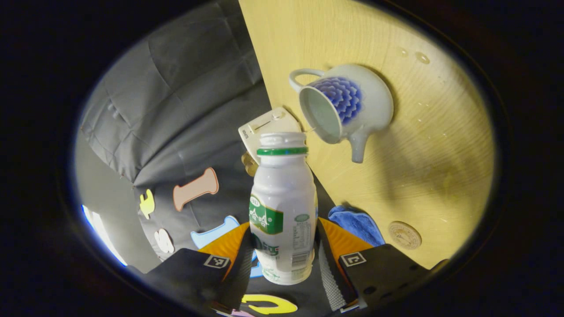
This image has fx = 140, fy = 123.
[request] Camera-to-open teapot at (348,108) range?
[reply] about 11.2 centimeters
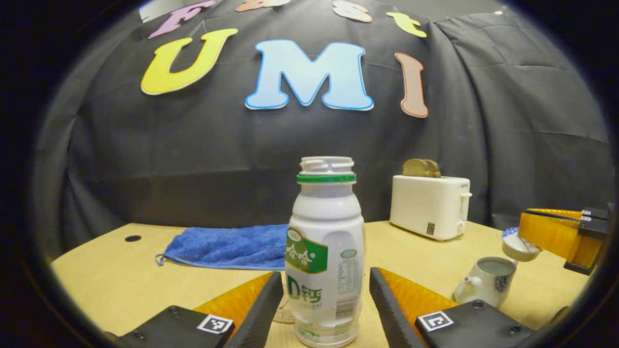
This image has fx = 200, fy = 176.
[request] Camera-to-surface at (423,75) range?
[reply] about 62.2 centimeters
